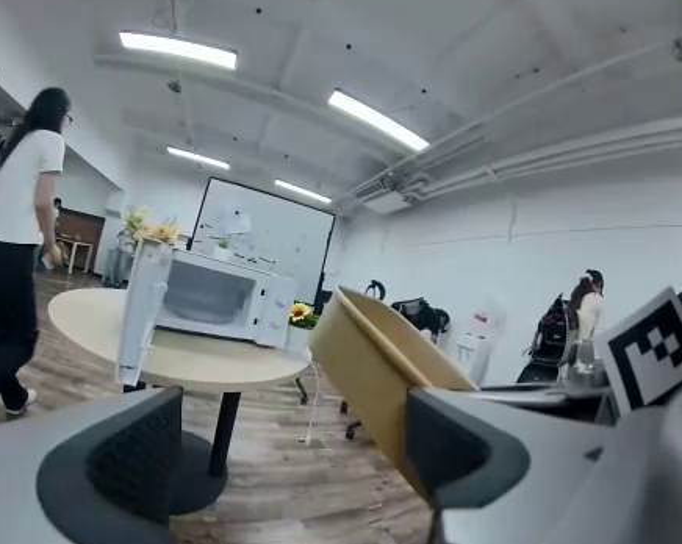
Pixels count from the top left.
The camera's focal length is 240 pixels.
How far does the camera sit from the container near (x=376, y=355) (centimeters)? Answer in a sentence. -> The scene depth at the container near (x=376, y=355) is 12 cm.
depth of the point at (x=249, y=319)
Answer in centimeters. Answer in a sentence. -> The depth of the point at (x=249, y=319) is 73 cm.
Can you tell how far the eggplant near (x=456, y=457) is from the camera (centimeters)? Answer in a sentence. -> I can't see the eggplant here.
